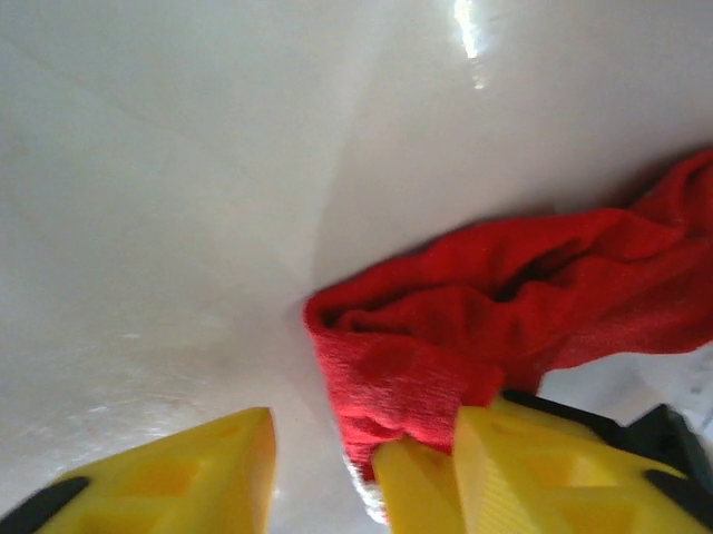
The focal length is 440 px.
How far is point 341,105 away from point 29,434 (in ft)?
0.288

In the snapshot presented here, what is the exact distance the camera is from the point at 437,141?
8.3 centimetres

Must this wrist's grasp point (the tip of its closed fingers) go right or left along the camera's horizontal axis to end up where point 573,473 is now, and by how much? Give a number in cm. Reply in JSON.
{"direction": "right", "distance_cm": 3.4}

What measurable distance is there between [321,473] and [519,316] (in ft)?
0.298

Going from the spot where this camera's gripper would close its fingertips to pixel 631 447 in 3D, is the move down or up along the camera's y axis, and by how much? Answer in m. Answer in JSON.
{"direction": "down", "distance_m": 0.021}

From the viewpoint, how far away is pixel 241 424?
0.269ft

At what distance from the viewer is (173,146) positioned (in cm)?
6.4

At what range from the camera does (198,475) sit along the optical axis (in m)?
0.066

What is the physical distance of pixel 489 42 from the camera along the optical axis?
0.242 ft

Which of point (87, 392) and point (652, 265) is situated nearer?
point (87, 392)

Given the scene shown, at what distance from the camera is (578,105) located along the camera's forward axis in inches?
3.60

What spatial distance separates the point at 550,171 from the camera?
0.333ft

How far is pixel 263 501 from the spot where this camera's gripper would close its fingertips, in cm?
2.4

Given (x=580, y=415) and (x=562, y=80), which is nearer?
(x=562, y=80)

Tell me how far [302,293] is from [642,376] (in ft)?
0.751

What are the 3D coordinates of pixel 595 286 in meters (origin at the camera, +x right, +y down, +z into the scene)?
(0.060, 0.005, 0.110)

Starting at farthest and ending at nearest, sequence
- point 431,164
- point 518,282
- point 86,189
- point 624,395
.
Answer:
point 624,395 > point 518,282 > point 431,164 > point 86,189

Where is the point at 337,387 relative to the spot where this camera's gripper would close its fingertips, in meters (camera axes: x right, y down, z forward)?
(-0.006, -0.007, 0.006)

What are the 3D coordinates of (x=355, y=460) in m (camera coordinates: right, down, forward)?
(0.000, 0.057, 0.128)

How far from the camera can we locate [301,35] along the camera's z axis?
6.1cm

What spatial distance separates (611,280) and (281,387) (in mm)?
88

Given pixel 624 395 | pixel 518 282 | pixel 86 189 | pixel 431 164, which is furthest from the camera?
pixel 624 395

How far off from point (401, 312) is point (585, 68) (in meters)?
0.062

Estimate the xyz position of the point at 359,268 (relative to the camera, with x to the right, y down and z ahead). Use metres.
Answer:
(0.000, 0.000, 0.095)

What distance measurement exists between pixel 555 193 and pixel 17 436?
128mm

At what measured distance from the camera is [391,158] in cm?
8.1

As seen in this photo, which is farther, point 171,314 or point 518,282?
point 518,282
